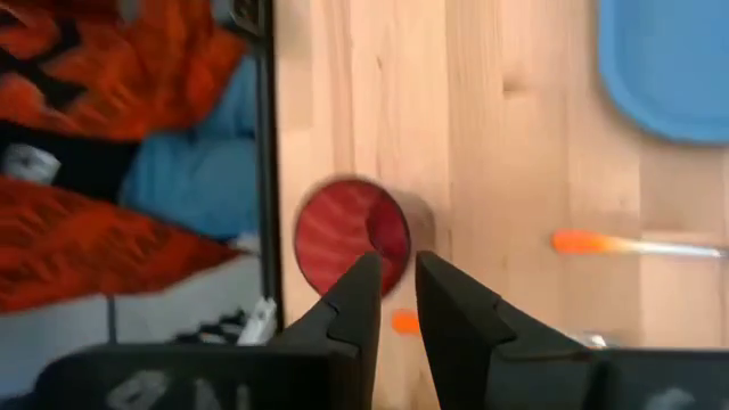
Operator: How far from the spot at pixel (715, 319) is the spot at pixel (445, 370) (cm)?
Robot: 30.5 centimetres
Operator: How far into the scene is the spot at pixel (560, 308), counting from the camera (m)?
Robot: 0.303 metres
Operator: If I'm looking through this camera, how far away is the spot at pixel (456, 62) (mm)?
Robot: 319 millimetres
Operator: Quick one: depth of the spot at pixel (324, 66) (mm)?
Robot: 366 millimetres
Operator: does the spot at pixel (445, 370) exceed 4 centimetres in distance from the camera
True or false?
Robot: True
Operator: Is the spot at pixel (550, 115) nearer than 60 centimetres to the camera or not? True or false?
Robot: True
